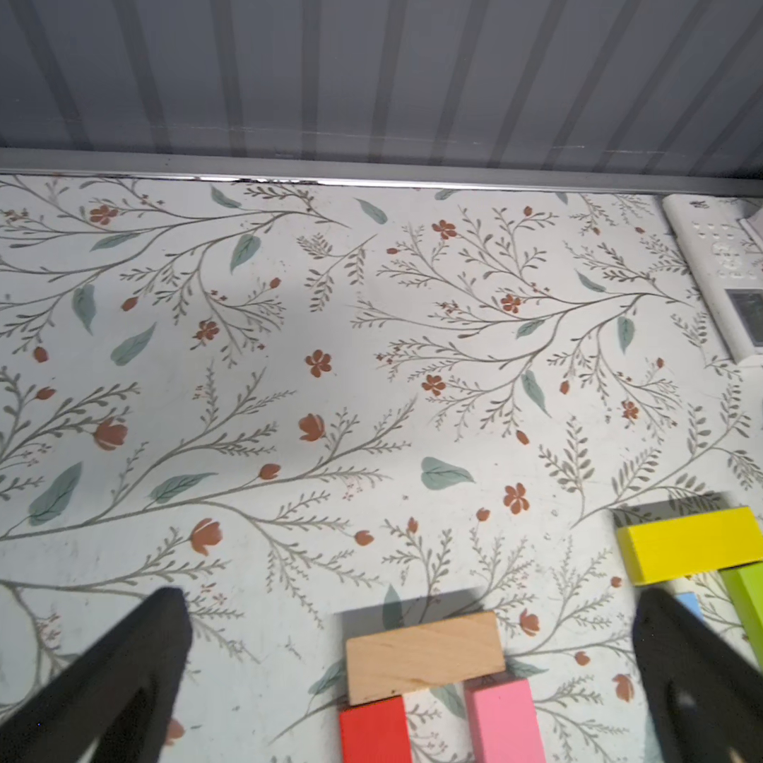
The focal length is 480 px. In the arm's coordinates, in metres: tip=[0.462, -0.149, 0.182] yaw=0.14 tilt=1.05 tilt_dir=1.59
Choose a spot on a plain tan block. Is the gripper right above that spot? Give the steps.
Plain tan block: at (416, 658)
Spot straight below the gripper: (337, 641)
Error right in the picture: about 0.036 m
Error up in the picture: about -0.006 m
Picture right, in the arm's axes = (cos(yaw), sin(yaw)) = (cos(0.14), sin(0.14)) = (0.990, 0.140)
Picture up, in the arm's axes = (-sin(yaw), cos(yaw)) = (-0.140, 0.990)
Move = error right * picture right + error up * picture up = 0.036 * (0.990, 0.140) + (-0.006) * (-0.140, 0.990) = (0.036, -0.001) m
New position = tip + move = (0.462, -0.149) + (0.036, -0.001) = (0.498, -0.150) m
Distance to move = sqrt(0.036^2 + (-0.001)^2) = 0.036 m
Lined up (within 0.02 m)? 0.036 >= 0.02, so no
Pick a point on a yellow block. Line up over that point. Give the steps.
Yellow block: at (684, 546)
Spot straight below the gripper: (337, 641)
Error right in the picture: about 0.195 m
Error up in the picture: about 0.045 m
Picture right, in the arm's axes = (cos(yaw), sin(yaw)) = (cos(0.14), sin(0.14)) = (0.990, 0.140)
Picture up, in the arm's axes = (-sin(yaw), cos(yaw)) = (-0.140, 0.990)
Move = error right * picture right + error up * picture up = 0.195 * (0.990, 0.140) + 0.045 * (-0.140, 0.990) = (0.187, 0.072) m
New position = tip + move = (0.462, -0.149) + (0.187, 0.072) = (0.649, -0.077) m
Distance to move = sqrt(0.187^2 + 0.072^2) = 0.200 m
Lined up already (within 0.02 m)? 0.200 >= 0.02, so no
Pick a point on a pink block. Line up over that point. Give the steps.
Pink block: at (505, 732)
Spot straight below the gripper: (337, 641)
Error right in the picture: about 0.077 m
Error up in the picture: about -0.033 m
Picture right, in the arm's axes = (cos(yaw), sin(yaw)) = (cos(0.14), sin(0.14)) = (0.990, 0.140)
Picture up, in the arm's axes = (-sin(yaw), cos(yaw)) = (-0.140, 0.990)
Move = error right * picture right + error up * picture up = 0.077 * (0.990, 0.140) + (-0.033) * (-0.140, 0.990) = (0.081, -0.022) m
New position = tip + move = (0.462, -0.149) + (0.081, -0.022) = (0.543, -0.171) m
Distance to move = sqrt(0.081^2 + (-0.022)^2) = 0.084 m
Lined up already (within 0.02 m)? 0.084 >= 0.02, so no
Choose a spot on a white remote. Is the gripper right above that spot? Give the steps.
White remote: at (713, 240)
Spot straight below the gripper: (337, 641)
Error right in the picture: about 0.291 m
Error up in the picture: about 0.274 m
Picture right, in the arm's axes = (cos(yaw), sin(yaw)) = (cos(0.14), sin(0.14)) = (0.990, 0.140)
Picture up, in the arm's axes = (-sin(yaw), cos(yaw)) = (-0.140, 0.990)
Move = error right * picture right + error up * picture up = 0.291 * (0.990, 0.140) + 0.274 * (-0.140, 0.990) = (0.250, 0.312) m
New position = tip + move = (0.462, -0.149) + (0.250, 0.312) = (0.712, 0.163) m
Distance to move = sqrt(0.250^2 + 0.312^2) = 0.400 m
Lined up (within 0.02 m)? 0.400 >= 0.02, so no
